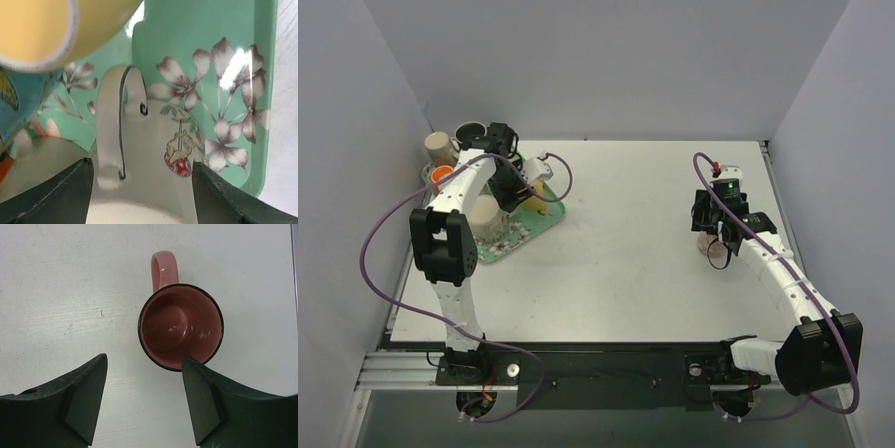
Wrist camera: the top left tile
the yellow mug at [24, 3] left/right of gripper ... Left
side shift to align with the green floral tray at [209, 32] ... Right: 5 cm
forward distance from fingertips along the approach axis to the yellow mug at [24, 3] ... 2 cm
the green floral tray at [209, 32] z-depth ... 20 cm
